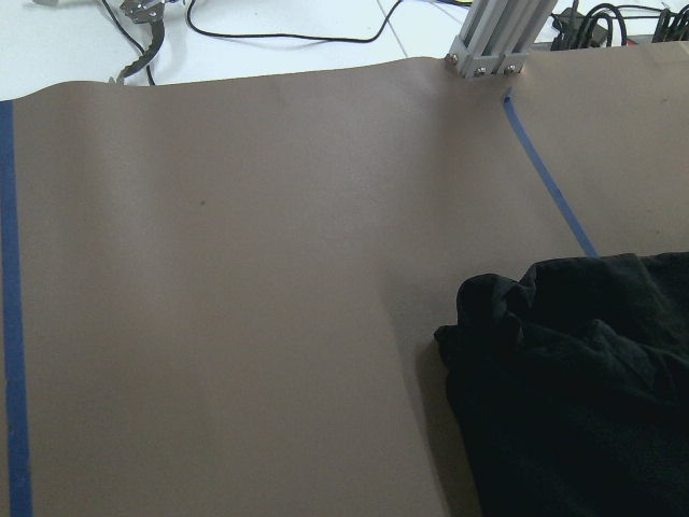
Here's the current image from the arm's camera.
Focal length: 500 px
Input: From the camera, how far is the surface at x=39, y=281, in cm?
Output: 30.5 centimetres
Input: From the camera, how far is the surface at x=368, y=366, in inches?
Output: 12.5 inches
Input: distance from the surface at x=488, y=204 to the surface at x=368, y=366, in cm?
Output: 16.9 centimetres
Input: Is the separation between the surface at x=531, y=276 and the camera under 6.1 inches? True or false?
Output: false
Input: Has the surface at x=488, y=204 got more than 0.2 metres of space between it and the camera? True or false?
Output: true
